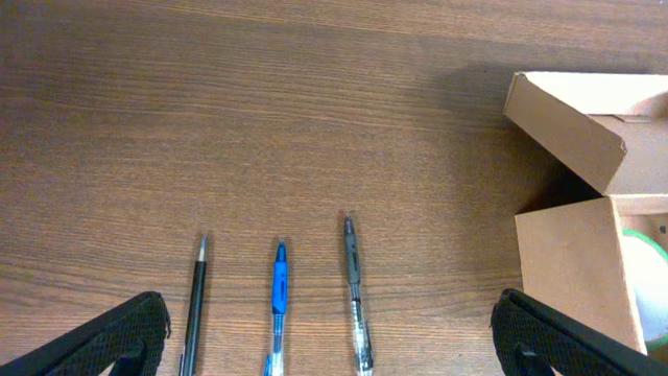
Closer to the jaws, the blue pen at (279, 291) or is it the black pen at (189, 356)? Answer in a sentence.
The blue pen sits closer.

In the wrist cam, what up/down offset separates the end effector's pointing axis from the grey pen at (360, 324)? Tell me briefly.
Estimate: 15.1 cm down.

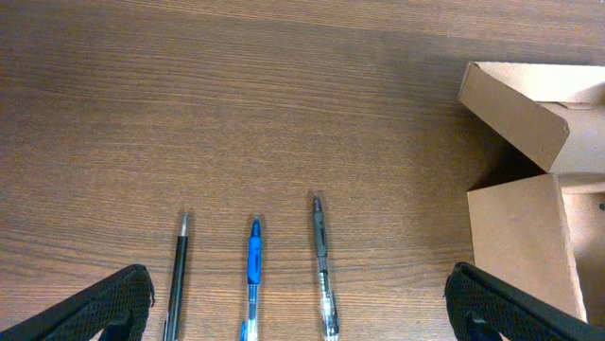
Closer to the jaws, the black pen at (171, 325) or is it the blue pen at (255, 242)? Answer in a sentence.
The blue pen sits closer.

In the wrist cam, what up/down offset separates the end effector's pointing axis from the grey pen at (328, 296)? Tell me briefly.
Estimate: 15.3 cm down.

